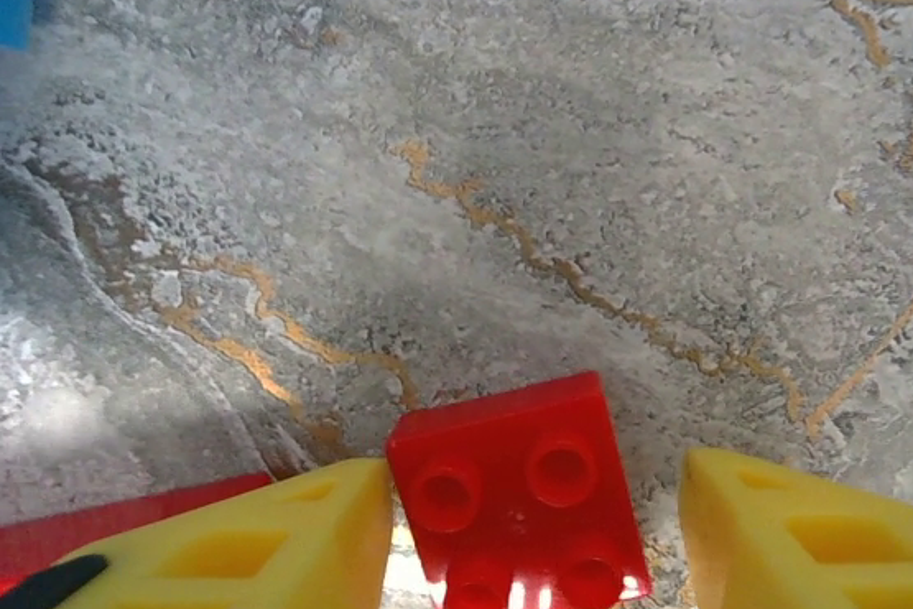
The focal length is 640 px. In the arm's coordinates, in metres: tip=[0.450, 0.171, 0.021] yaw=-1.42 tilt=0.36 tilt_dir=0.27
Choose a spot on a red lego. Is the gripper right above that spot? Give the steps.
Red lego: at (510, 478)
Spot straight below the gripper: (536, 482)
Error right in the picture ≈ -0.004 m
Error up in the picture ≈ 0.004 m
Picture right, in the arm's axes = (cos(yaw), sin(yaw)) = (cos(-1.42), sin(-1.42)) = (0.150, -0.989)
Picture up, in the arm's axes = (-sin(yaw), cos(yaw)) = (0.989, 0.150)
Move = error right * picture right + error up * picture up = -0.004 * (0.150, -0.989) + 0.004 * (0.989, 0.150) = (0.003, 0.005) m
New position = tip + move = (0.450, 0.171) + (0.003, 0.005) = (0.453, 0.176) m
Distance to move = sqrt(0.003^2 + 0.005^2) = 0.006 m
Lined up (within 0.02 m)? 0.006 < 0.02, so yes
